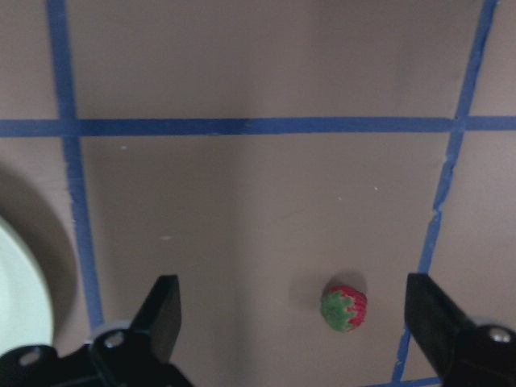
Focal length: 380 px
Up or down from the gripper's aim in the wrist cam: how far to the plate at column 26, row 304? I need it in cm. -> 4.3 cm down.
How far away along the pointing direction is the plate from the gripper fingertips? I need it in cm. -> About 5.9 cm.
By how much, and which way, is the plate off to the side of the gripper? I need it in cm. -> 15.8 cm to the left.
